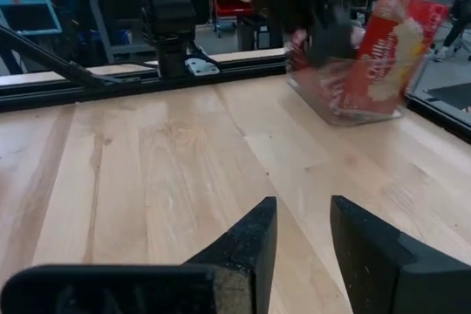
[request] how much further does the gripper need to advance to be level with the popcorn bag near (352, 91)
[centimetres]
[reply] 31.0 cm
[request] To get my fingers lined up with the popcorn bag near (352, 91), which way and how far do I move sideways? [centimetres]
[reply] right: 9.6 cm
